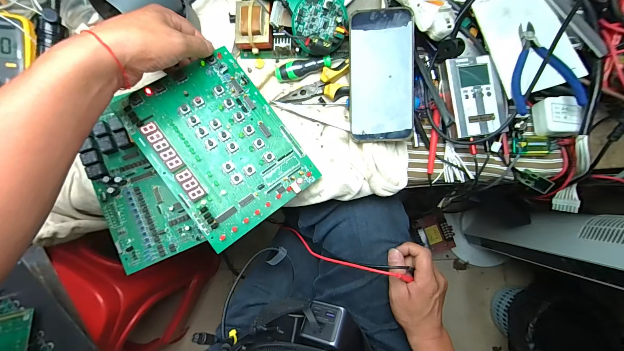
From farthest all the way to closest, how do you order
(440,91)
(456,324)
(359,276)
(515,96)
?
(456,324)
(359,276)
(440,91)
(515,96)

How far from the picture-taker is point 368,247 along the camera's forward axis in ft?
1.295

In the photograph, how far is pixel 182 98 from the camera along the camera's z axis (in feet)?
1.119

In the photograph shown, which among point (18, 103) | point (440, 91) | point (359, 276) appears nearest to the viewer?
point (18, 103)

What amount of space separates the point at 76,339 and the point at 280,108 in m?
0.572

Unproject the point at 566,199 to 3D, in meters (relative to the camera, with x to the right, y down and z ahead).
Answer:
(0.367, 0.034, 0.396)

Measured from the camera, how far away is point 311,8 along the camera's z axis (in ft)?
1.121

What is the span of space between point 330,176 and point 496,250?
2.539 ft

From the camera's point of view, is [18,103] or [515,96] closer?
[18,103]

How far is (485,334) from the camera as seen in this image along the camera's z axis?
0.963 m

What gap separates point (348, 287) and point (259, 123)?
0.272 metres

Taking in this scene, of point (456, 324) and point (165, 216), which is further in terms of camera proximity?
point (456, 324)

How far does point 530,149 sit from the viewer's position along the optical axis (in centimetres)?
36.3

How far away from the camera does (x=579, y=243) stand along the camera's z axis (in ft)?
1.792

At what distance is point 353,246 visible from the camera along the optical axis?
40.9 centimetres

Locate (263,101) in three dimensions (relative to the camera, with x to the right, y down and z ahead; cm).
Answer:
(-6.4, -9.8, 36.5)

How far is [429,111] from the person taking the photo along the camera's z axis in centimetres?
36.5

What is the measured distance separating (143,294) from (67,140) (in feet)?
1.940

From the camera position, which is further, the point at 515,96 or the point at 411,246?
the point at 411,246

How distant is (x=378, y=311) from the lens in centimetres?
41.4

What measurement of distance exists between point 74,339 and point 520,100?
2.672 ft

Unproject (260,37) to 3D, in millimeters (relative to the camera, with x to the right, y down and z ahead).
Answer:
(-69, -185, 369)

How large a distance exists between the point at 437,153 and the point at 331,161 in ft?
0.489
